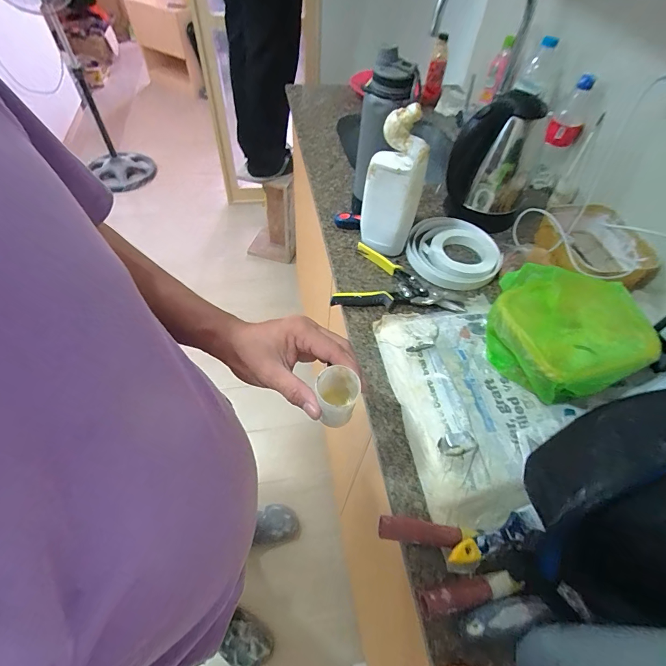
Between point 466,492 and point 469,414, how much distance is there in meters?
0.102

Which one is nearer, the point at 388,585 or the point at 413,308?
the point at 413,308

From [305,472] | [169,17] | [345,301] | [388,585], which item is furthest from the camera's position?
[169,17]

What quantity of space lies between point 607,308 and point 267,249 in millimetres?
1534

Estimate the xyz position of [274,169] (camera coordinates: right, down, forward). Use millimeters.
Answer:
(-228, -637, 1465)

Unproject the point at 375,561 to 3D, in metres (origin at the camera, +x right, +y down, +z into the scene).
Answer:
(0.129, 0.697, 1.117)

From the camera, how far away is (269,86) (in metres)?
1.201

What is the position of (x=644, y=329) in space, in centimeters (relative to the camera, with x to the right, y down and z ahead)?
(45.3, -0.6, 53.3)

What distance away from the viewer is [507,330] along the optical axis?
52.1cm

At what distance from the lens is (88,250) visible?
0.248 m

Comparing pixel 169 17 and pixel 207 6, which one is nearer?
pixel 207 6

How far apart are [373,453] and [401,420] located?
778 millimetres

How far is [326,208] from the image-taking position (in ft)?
2.650

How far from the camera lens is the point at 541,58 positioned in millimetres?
718

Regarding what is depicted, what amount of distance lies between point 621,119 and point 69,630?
3.311 feet

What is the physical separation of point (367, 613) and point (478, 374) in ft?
2.910

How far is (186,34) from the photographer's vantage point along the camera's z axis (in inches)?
84.90

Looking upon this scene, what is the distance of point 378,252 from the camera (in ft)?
2.333

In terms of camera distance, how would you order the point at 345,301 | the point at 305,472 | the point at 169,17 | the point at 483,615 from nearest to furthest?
the point at 483,615 → the point at 345,301 → the point at 305,472 → the point at 169,17

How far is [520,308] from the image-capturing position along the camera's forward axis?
1.806 ft

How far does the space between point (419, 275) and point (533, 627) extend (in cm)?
52.8

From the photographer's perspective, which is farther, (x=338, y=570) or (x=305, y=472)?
(x=305, y=472)

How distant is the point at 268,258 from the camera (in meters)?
1.846
